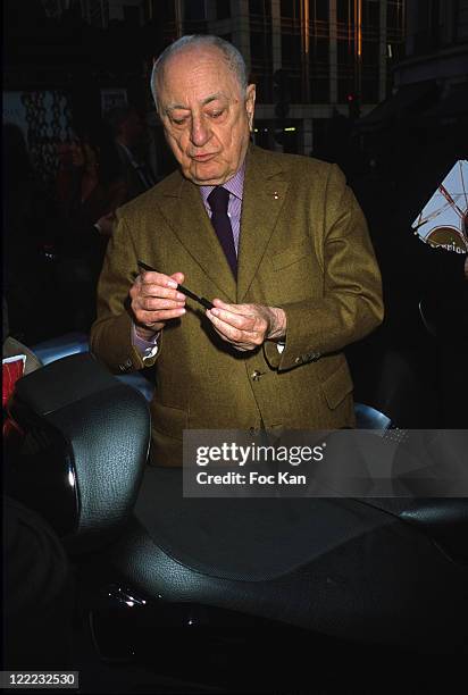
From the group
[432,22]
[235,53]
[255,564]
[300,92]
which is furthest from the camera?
[300,92]

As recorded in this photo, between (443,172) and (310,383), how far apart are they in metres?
0.84

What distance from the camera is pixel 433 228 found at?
79.1 inches

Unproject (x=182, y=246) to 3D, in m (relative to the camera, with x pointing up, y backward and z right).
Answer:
(0.23, -1.61, -0.12)

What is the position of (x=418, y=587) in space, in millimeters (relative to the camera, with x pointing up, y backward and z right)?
(-328, -947, 252)

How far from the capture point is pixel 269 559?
3.09 ft

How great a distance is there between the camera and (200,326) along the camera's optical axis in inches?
61.7

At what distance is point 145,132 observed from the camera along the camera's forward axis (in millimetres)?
4391

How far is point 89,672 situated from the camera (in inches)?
32.6

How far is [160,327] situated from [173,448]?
1.06ft

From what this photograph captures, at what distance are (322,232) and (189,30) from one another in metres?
2.32

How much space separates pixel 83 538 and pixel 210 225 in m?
0.97

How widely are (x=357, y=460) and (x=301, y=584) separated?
347mm

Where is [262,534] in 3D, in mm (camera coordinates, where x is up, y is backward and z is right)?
(-267, -991, 41)

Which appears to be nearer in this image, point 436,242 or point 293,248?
point 293,248

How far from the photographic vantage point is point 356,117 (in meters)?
15.5

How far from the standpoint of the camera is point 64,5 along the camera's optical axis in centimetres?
722

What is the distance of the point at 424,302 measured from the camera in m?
1.97

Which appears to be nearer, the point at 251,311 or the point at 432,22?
the point at 251,311

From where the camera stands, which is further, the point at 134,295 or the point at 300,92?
the point at 300,92

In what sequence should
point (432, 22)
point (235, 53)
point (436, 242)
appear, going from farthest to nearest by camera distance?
point (432, 22) → point (436, 242) → point (235, 53)

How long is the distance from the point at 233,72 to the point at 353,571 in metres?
1.09

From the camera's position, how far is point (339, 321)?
59.5 inches
